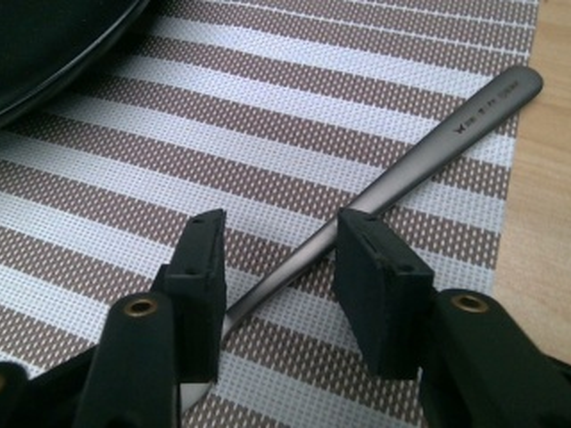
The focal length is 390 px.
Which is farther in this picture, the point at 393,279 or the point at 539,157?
the point at 539,157

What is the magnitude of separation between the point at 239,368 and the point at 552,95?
13.1 centimetres

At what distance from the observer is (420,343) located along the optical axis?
0.239 feet

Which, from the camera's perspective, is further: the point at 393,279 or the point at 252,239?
the point at 252,239

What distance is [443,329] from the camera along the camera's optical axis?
6.4 cm

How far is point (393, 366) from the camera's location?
74mm

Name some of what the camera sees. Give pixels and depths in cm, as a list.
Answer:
- slim matte-grey metal utensil handle (407,168): 12.0 cm
- brown-and-white striped woven placemat (93,295): 11.2 cm

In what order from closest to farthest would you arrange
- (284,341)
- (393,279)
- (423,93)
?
(393,279), (284,341), (423,93)

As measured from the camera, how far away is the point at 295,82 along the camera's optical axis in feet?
0.457

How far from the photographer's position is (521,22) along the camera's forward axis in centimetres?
14.6

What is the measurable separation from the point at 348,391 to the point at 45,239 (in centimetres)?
10.3

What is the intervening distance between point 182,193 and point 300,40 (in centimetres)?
7.4

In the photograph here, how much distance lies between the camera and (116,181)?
0.126 meters

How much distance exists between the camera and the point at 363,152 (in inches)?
5.04

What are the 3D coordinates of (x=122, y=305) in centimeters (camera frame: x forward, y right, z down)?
(6.3, -2.8, 1.6)

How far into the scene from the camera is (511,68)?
0.438 ft

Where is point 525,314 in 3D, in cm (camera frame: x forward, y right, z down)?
(10.9, 6.3, 2.7)

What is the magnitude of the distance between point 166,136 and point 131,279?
0.166 feet
